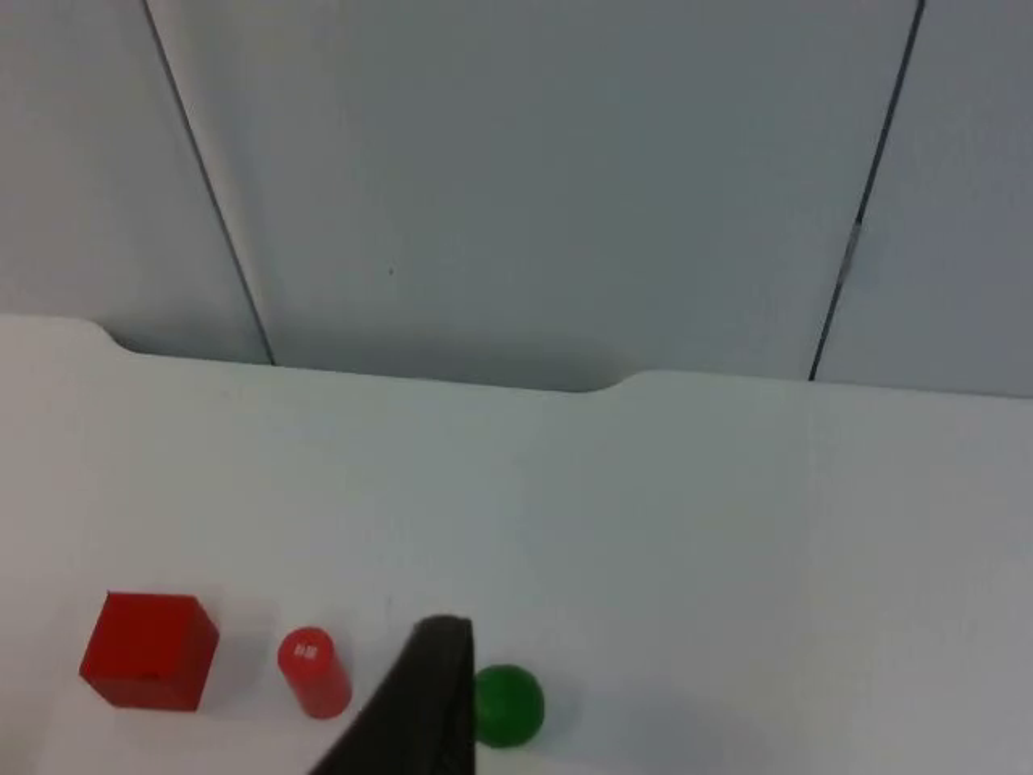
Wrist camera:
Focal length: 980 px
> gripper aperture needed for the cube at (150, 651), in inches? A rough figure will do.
3
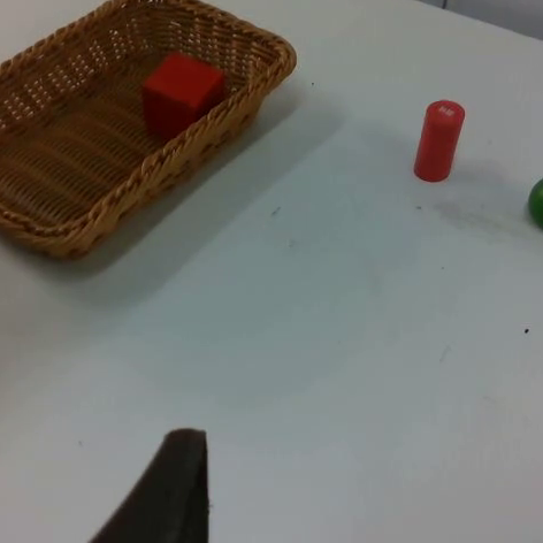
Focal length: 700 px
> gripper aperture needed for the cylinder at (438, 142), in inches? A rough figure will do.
1
